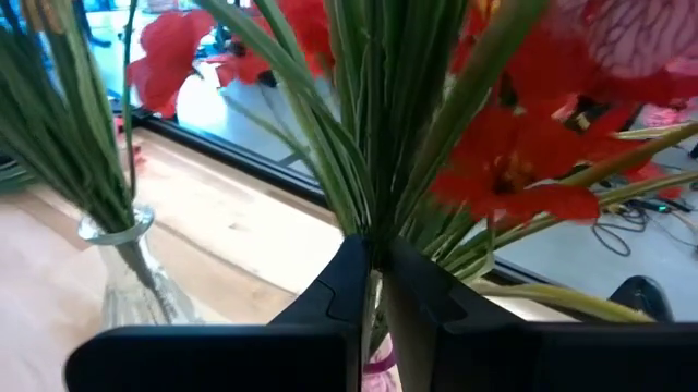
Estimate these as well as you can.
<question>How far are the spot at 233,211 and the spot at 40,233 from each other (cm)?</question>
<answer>around 19.1 centimetres</answer>
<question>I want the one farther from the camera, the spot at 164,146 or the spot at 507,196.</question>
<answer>the spot at 164,146</answer>
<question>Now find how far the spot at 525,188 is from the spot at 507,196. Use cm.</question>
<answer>around 0.5 centimetres</answer>
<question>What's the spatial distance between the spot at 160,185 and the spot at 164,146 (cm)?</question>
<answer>around 10.7 centimetres</answer>
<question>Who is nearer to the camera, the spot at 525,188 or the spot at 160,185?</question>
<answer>the spot at 525,188</answer>
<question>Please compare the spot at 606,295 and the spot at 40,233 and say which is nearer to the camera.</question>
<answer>the spot at 40,233</answer>
